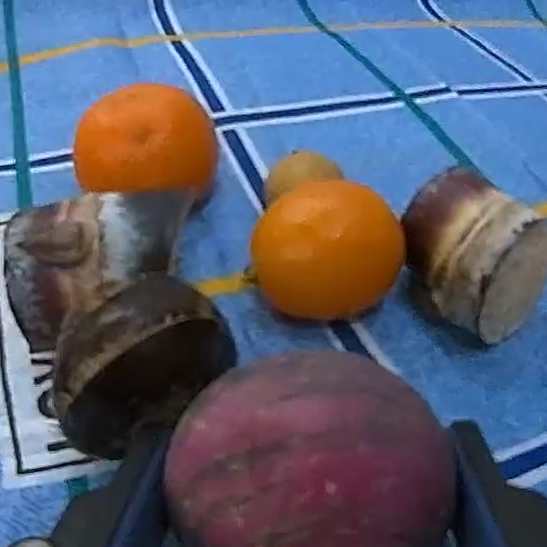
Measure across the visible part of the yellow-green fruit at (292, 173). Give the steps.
Physical size ≈ 2.1 cm
Opposite edges: (265, 184), (330, 160)
Size in pixels = √((330 − 265)² + (184 − 160)²) = 69 px
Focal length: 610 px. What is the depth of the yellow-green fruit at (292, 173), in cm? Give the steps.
Depth = focal length × physical size / size in pixels = 610 × 2.1 / 69 = 18.6 cm
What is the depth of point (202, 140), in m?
0.182
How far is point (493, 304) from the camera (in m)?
0.153
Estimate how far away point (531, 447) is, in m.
0.143
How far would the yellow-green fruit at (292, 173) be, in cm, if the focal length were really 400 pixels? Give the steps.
Depth = focal length × physical size / size in pixels = 400 × 2.1 / 69 = 12.2 cm
